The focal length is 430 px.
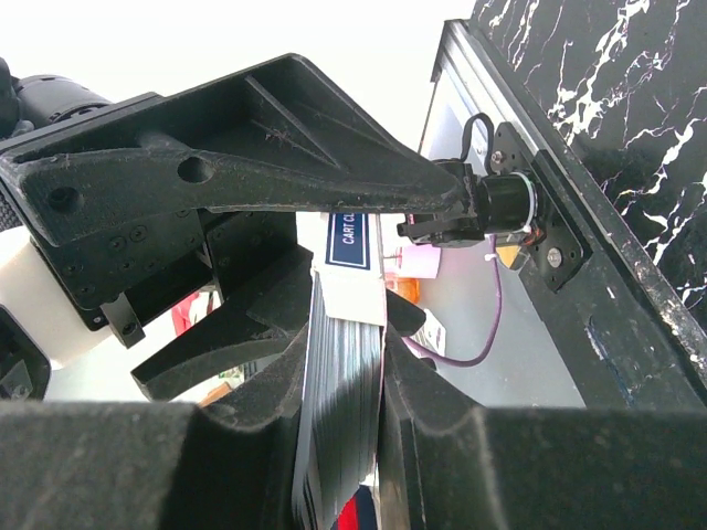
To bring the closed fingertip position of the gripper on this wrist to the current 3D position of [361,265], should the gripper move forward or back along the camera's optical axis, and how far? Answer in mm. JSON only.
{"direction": "back", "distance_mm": 33}

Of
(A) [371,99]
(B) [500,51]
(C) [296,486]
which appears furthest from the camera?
(A) [371,99]

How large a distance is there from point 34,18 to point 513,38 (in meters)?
0.56

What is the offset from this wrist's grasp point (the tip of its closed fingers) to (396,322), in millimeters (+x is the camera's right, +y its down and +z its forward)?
(18, 1, 21)

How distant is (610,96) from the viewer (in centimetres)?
34.8

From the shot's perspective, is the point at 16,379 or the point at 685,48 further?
the point at 685,48

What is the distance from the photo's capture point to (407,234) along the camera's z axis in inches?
16.69

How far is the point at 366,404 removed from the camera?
0.325ft

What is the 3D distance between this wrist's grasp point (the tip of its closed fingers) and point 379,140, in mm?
68

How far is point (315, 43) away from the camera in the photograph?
0.60 metres

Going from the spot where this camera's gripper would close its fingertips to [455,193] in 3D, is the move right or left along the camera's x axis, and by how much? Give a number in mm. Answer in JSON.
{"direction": "right", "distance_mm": 37}

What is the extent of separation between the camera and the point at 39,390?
0.512 ft

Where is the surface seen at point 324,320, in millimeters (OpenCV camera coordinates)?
(-7, 13, 108)

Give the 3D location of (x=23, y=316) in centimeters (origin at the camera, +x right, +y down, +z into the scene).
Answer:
(-11.2, 1.6, 14.5)

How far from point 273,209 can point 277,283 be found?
0.221 feet

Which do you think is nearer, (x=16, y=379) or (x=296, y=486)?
(x=296, y=486)

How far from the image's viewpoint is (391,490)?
7.2 cm

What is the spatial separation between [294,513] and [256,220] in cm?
13.7

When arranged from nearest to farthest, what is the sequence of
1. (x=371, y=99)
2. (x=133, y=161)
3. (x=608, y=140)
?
1. (x=133, y=161)
2. (x=608, y=140)
3. (x=371, y=99)

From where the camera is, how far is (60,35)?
535 millimetres

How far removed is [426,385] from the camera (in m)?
0.09

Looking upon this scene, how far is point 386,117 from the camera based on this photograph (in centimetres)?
73.0

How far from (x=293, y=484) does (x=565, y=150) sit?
430 mm

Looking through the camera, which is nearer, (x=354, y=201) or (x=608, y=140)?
(x=354, y=201)

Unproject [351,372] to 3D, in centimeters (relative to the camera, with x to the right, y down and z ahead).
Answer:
(0.0, 2.4, 9.9)

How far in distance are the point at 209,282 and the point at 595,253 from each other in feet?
1.14

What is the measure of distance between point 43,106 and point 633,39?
0.38 m
